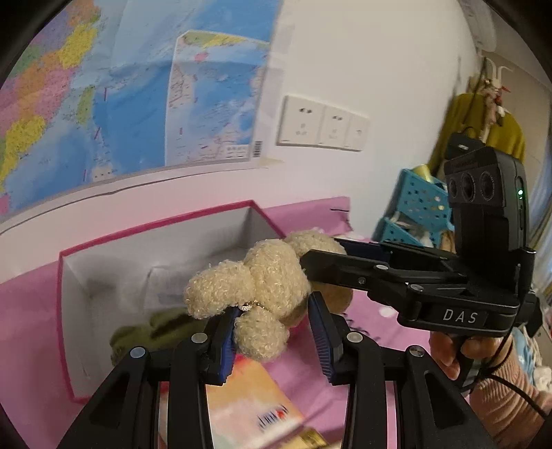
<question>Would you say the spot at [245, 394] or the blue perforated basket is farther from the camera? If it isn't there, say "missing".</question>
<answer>the blue perforated basket</answer>
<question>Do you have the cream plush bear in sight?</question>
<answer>yes</answer>
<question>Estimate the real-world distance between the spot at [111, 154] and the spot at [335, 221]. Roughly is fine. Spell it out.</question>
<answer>four hundred ninety-nine millimetres</answer>
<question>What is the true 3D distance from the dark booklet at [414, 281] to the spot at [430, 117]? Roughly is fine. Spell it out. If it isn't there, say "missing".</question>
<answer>missing</answer>
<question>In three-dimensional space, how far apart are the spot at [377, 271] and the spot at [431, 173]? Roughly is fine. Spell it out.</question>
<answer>one thousand seventy-three millimetres</answer>
